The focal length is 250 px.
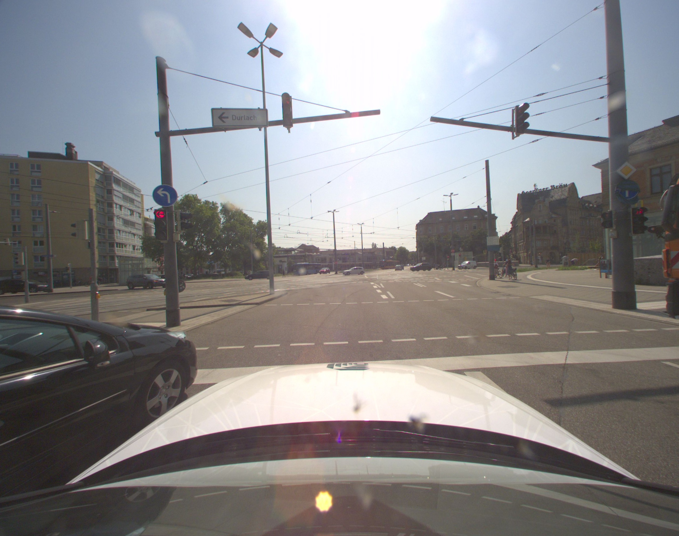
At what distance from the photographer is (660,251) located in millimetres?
4355

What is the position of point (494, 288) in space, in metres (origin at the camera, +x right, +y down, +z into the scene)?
(9.52, 1.36, 16.11)

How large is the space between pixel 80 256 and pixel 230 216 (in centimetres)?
2910

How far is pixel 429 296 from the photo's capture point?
12829 mm

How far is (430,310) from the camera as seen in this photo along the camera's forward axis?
28.4 feet

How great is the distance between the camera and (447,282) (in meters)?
21.9

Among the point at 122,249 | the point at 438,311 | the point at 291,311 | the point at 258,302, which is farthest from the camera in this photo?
the point at 122,249

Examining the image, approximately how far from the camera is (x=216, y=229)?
5959 centimetres

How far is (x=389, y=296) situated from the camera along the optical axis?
13.3m

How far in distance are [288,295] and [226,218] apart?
62.2 meters

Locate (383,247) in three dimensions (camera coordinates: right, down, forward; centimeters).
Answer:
(873, -424, 5614)

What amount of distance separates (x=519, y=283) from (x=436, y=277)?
10.6 m

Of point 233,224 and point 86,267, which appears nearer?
point 86,267

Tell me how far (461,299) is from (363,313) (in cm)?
556

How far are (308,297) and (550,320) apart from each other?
9996mm

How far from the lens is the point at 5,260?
1734 inches

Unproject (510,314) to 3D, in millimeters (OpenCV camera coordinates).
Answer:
(5043, 1454, 7721)

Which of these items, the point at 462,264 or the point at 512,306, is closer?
the point at 512,306

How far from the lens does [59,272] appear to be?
4593 cm

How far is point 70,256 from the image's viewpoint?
46409 millimetres

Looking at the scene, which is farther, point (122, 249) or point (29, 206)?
point (122, 249)

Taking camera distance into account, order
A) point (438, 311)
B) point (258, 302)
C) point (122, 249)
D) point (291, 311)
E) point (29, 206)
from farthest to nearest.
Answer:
point (122, 249) → point (29, 206) → point (258, 302) → point (291, 311) → point (438, 311)

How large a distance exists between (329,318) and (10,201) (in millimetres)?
69562
